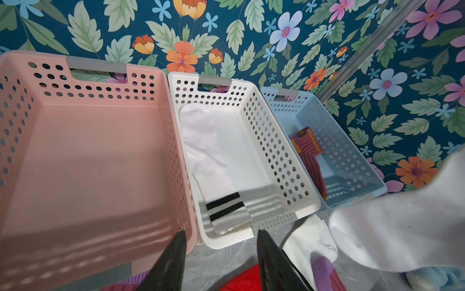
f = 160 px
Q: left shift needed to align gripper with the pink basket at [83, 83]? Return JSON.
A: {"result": true}
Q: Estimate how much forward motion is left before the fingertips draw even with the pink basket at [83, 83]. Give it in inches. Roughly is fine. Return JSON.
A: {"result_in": 9}
